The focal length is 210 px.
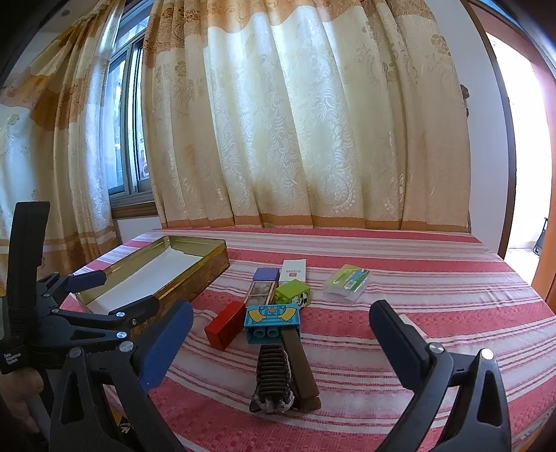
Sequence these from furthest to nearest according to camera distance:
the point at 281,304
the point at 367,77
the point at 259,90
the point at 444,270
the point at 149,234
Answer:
1. the point at 149,234
2. the point at 259,90
3. the point at 367,77
4. the point at 444,270
5. the point at 281,304

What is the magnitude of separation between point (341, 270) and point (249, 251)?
9.36 inches

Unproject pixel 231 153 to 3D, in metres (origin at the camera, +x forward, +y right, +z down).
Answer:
(0.567, -0.143, -0.248)

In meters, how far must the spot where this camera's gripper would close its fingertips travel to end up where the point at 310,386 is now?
0.094

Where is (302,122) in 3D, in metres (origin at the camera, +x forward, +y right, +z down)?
(0.516, 0.059, -0.317)

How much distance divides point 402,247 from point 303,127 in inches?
15.78

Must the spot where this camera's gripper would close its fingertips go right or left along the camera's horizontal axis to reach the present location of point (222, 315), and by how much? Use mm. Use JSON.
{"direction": "left", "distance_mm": 72}

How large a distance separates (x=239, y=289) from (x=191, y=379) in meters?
0.185

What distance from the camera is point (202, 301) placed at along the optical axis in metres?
0.320

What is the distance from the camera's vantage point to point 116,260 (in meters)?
0.490

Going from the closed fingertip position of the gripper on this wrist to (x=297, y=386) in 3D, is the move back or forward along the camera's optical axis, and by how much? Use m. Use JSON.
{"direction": "forward", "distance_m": 0.022}

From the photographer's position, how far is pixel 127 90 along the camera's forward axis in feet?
2.273

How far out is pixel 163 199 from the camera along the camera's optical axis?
0.710 metres

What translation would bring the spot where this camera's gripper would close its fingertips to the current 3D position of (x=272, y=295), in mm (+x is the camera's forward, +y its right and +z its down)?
(173, -13, 43)

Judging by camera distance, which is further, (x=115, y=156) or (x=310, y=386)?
(x=115, y=156)

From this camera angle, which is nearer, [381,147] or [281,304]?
[281,304]

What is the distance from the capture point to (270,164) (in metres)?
0.578

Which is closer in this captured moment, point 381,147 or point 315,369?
point 315,369

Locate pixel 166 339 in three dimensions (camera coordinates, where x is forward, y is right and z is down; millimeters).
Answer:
(75, -49, 42)

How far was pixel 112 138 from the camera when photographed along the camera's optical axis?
791 millimetres

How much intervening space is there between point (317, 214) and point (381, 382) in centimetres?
50.3

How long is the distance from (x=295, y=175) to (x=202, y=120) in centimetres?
34.2

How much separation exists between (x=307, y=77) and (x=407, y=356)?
2.011 ft

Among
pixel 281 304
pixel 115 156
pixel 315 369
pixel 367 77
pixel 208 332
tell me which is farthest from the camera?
pixel 115 156

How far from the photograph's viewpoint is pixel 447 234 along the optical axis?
487 millimetres

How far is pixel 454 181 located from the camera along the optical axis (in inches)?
17.42

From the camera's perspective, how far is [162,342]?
0.072 m
